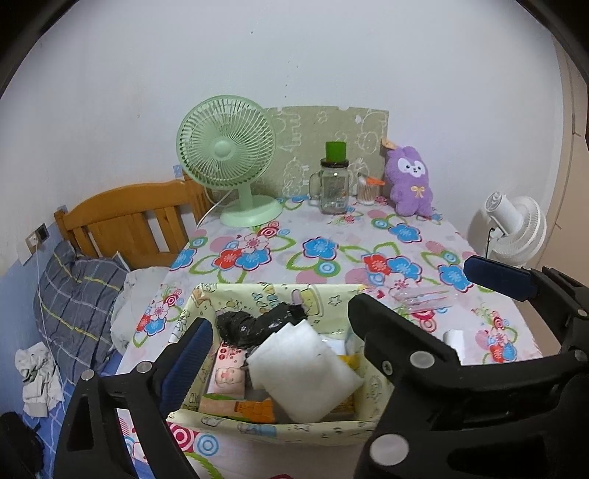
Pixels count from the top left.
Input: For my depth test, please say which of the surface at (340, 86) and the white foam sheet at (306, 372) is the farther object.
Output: The surface at (340, 86).
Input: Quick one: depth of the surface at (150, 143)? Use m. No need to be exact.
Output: Around 0.57 m.
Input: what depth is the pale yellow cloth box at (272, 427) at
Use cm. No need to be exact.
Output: Around 13 cm.
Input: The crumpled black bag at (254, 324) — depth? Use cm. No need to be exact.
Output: Around 23 cm.
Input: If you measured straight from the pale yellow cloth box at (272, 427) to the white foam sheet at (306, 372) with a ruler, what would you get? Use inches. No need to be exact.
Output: Around 3 in.
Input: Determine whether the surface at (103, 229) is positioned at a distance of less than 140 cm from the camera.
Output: Yes.
